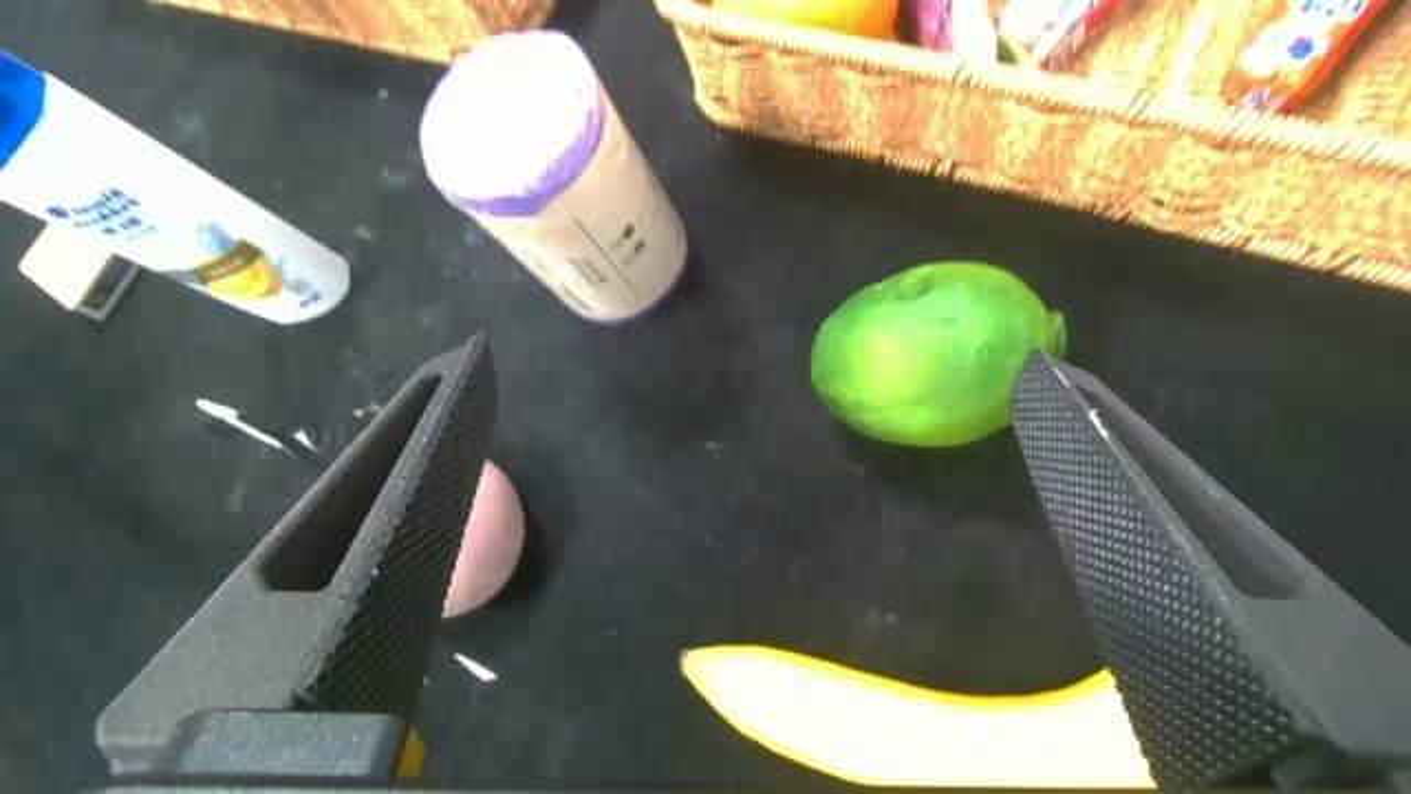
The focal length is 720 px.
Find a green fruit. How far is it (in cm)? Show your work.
Position in the image: (922, 342)
Edge pixels: (863, 432), (1005, 272)
Apparent size = √((1005 − 863)² + (432 − 272)²) = 214 px
Actual size ≈ 6.9 cm
Depth = focal length × actual size ÷ apparent size = 720 × 6.9 ÷ 214 = 23.2 cm
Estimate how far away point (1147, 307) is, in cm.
26.4
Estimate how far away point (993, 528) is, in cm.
25.7
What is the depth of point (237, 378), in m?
0.38
